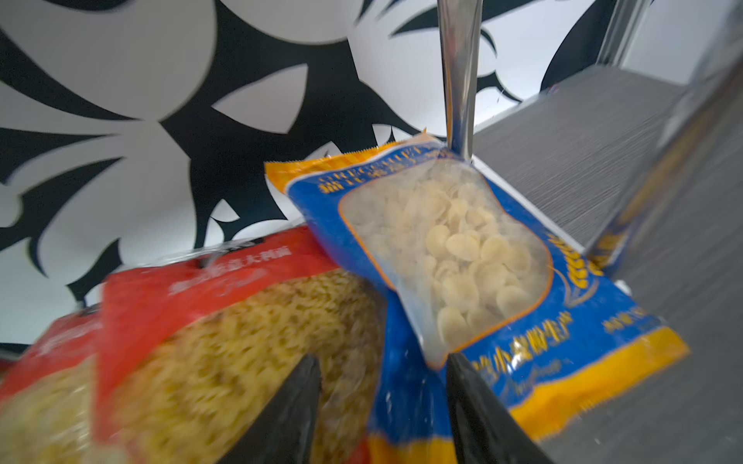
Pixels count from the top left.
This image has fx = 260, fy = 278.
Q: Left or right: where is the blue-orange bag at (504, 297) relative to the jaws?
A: From what I can see, right.
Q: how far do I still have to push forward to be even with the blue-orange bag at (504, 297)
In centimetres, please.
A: 4.1 cm along the approach axis.
